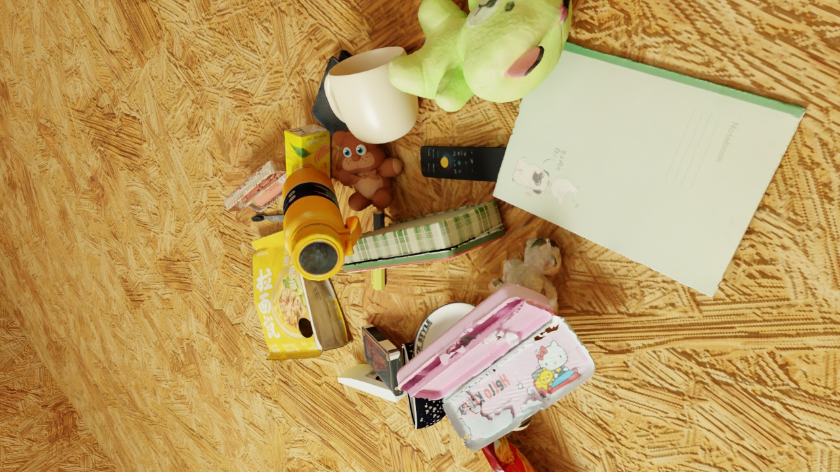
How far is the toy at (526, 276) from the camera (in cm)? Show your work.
Edge pixels: (553, 240), (553, 309)
Actual size across the view ~ 8.0 cm
Apparent size = 309 - 240 = 69 px
Focal length ~ 600 px
Depth = focal length * actual size / apparent size = 600 * 8.0 / 69 = 69.6 cm
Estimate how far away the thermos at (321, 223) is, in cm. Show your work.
Edge pixels: (312, 167), (312, 280)
Actual size across the view ~ 14.8 cm
Apparent size = 280 - 167 = 113 px
Depth = focal length * actual size / apparent size = 600 * 14.8 / 113 = 78.6 cm
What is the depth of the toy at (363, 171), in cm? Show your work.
Edge pixels: (352, 133), (352, 209)
Actual size across the view ~ 10.2 cm
Apparent size = 209 - 133 = 76 px
Depth = focal length * actual size / apparent size = 600 * 10.2 / 76 = 80.5 cm
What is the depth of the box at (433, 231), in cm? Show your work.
Edge pixels: (345, 258), (502, 223)
Actual size across the view ~ 20.3 cm
Apparent size = sqrt((502 - 345)**2 + (258 - 223)**2) = 161 px
Depth = focal length * actual size / apparent size = 600 * 20.3 / 161 = 75.7 cm
